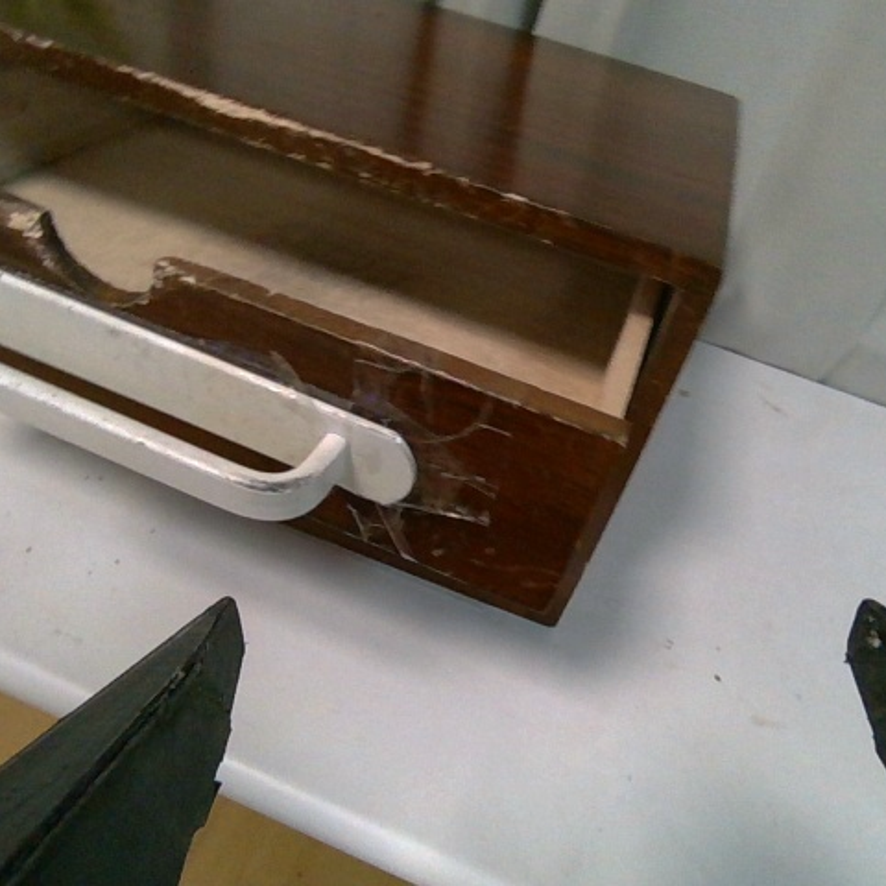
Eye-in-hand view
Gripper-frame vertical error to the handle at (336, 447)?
down 1.3 inches
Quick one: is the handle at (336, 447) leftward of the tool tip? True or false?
true
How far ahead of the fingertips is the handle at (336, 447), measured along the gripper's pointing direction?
4.1 inches
